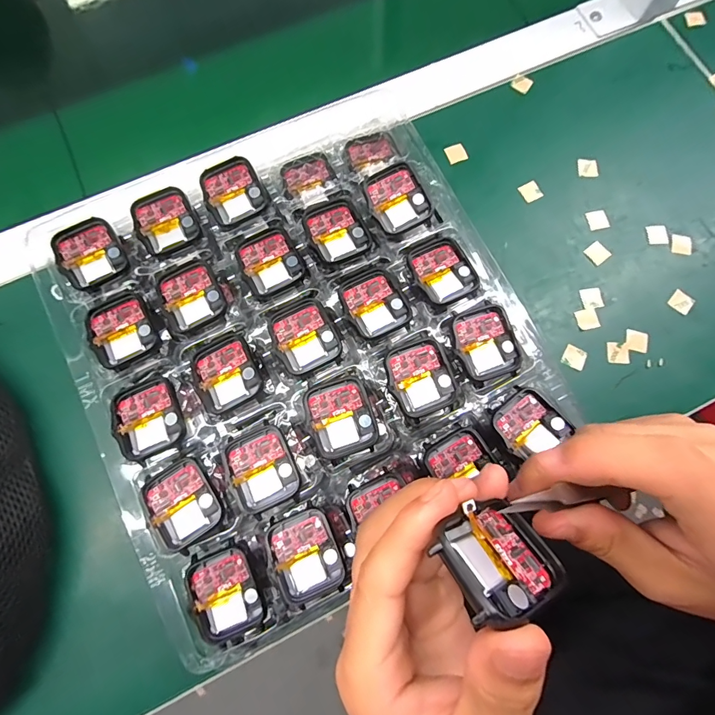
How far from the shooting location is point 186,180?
0.263 meters

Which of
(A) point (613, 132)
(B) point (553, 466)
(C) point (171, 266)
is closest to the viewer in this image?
(B) point (553, 466)

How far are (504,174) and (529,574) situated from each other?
292 millimetres

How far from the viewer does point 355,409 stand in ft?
0.761

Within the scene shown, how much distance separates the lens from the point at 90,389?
234 millimetres

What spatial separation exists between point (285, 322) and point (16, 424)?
0.186m

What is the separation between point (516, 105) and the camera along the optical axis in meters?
0.330

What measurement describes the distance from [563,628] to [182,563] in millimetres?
303

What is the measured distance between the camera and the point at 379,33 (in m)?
0.712

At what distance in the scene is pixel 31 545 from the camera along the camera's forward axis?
9.11 inches

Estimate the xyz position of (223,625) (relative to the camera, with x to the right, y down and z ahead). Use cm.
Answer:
(-7.2, 14.5, 21.2)

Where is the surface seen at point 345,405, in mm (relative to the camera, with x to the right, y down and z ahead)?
(-7, 28, 231)

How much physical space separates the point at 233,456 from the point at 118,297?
12.6 centimetres

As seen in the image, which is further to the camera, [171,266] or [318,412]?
[171,266]

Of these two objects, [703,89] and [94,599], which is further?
[703,89]

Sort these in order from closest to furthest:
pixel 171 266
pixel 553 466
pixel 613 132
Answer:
pixel 553 466 → pixel 171 266 → pixel 613 132

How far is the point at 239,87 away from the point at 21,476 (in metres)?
0.894

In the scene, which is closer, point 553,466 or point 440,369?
point 553,466

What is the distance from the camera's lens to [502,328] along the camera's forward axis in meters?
0.243

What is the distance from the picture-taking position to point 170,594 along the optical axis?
0.212 m

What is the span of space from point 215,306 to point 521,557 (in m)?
0.209

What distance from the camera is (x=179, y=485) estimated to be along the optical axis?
22.3cm

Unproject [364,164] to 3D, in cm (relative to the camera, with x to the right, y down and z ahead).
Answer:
(0.5, -13.7, 27.8)
